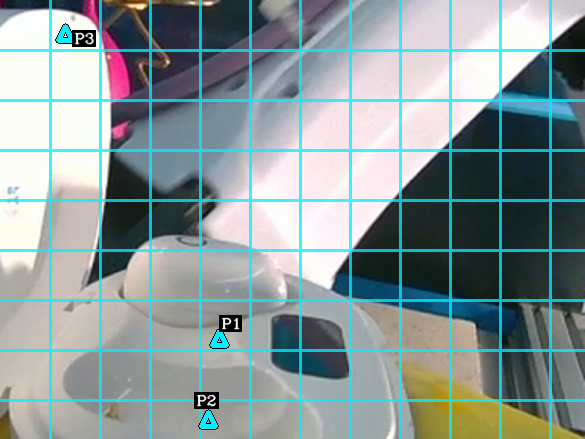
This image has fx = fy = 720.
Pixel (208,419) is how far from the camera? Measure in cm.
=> 6.7cm.
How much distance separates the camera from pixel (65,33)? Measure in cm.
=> 7.7cm.
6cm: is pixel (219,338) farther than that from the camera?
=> Yes.
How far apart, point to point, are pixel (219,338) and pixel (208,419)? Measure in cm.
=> 1.2cm.
